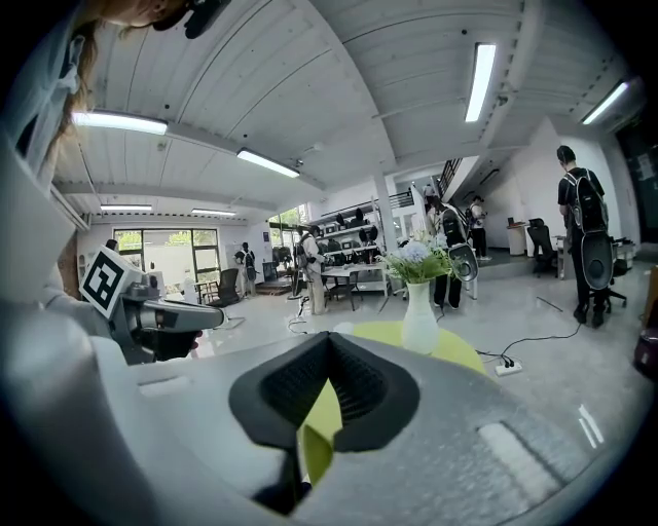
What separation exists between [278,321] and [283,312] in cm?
36.3

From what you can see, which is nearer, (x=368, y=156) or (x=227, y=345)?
(x=227, y=345)

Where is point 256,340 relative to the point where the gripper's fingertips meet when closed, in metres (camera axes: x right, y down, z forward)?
(-0.931, 1.008, 1.667)

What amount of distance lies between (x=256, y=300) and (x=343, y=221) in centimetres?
313.0

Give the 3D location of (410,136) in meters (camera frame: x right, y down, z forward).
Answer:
(1.466, -2.205, 2.173)

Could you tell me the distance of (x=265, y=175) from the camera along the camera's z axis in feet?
9.768

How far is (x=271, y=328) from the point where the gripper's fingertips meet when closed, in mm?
2396

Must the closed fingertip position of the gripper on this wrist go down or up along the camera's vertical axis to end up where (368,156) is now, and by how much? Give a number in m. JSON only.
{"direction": "up", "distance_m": 2.152}

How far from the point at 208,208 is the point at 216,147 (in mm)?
3037

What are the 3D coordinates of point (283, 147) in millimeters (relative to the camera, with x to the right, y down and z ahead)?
(-760, -1853, 2210)

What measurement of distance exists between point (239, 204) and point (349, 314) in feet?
13.028

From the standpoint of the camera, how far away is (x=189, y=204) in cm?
331.7

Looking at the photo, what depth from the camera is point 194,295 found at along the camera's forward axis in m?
3.886

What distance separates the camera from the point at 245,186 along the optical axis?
325.5cm

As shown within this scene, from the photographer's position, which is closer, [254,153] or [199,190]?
[254,153]

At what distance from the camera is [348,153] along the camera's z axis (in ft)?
8.727

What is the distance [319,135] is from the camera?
6.775 ft

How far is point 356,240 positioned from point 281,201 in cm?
284.3

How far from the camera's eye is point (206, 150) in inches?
68.97

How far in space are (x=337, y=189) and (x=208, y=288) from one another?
454.7 cm

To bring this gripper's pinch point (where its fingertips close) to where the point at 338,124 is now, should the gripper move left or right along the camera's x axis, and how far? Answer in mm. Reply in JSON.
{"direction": "right", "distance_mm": 152}

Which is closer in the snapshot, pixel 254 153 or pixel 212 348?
pixel 212 348

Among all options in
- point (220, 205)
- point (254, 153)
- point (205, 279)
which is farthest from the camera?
point (205, 279)

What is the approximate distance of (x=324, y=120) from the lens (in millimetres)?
1779

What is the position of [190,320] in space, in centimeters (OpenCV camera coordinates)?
(-16.8, 7.4, 14.5)

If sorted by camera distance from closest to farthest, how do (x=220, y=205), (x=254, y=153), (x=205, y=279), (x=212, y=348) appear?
(x=212, y=348)
(x=254, y=153)
(x=220, y=205)
(x=205, y=279)

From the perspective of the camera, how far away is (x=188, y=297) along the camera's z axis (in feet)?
12.379
